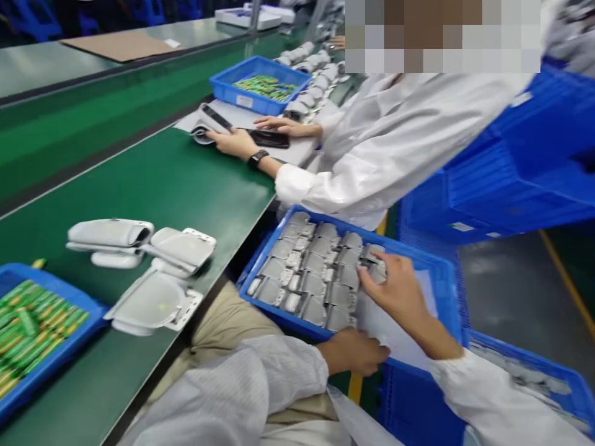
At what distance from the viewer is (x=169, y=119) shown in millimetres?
510

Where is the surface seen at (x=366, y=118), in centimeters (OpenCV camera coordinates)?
(13.4, -29.0, 47.1)

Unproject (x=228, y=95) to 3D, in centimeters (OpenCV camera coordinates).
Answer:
(-20.6, -50.9, 56.2)

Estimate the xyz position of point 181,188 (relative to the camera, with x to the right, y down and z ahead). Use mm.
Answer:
(-295, -120, 448)

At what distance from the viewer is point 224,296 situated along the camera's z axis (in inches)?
15.67

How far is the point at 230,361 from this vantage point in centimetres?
26.1

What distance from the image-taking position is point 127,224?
0.21m

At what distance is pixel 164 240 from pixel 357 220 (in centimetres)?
62.7

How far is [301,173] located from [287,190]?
0.05 meters

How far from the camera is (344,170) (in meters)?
0.40

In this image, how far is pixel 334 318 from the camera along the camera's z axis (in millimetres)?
512

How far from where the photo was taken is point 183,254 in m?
0.22

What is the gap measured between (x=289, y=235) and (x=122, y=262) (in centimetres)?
41.9

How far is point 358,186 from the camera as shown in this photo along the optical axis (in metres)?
0.37

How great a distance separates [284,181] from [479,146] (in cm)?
164.1

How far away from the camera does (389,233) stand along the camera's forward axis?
69.28 inches

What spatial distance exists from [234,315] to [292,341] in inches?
4.92

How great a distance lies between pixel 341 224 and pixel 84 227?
65.1cm
